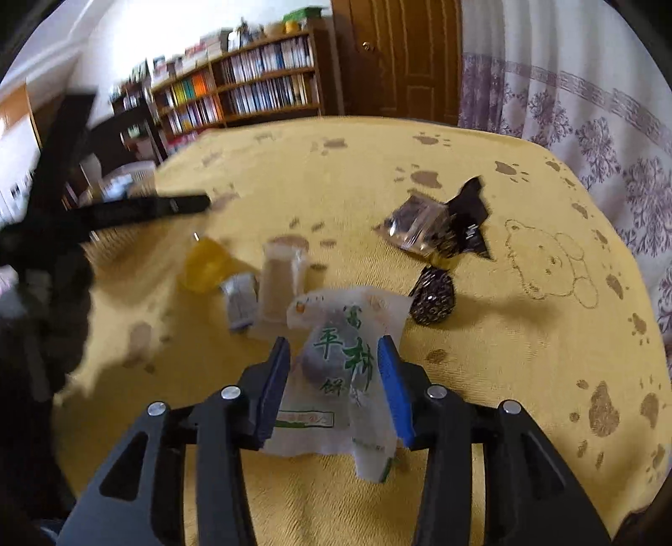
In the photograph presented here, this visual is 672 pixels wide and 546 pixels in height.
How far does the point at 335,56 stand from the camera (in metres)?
1.209

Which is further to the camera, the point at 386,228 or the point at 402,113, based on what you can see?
the point at 402,113

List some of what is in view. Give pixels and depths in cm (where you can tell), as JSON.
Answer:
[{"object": "dark candy", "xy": [432, 298], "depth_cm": 14.4}, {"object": "jelly cup", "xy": [203, 269], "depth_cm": 19.1}, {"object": "small silver packet", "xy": [239, 298], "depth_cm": 17.2}, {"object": "beige packet", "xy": [281, 281], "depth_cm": 17.3}, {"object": "clear brown packet", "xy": [415, 227]}]

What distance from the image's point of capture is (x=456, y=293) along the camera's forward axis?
0.169 metres

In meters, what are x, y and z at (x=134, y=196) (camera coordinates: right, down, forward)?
(-0.114, -0.046, 0.110)

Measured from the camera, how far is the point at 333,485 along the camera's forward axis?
10.1 centimetres

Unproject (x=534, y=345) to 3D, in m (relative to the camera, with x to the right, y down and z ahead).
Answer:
(0.136, 0.047, 0.132)

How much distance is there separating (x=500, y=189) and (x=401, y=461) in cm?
29.7

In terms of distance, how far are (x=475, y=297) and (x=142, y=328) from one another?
27.2 centimetres

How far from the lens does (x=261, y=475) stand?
10.7 cm

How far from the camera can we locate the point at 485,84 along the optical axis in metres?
0.817

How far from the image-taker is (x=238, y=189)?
30.3cm

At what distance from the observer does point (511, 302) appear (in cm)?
15.7

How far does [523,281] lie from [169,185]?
1.621 feet

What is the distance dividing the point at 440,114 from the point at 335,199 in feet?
5.173

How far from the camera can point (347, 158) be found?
0.323 metres

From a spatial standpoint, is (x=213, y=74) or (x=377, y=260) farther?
(x=213, y=74)
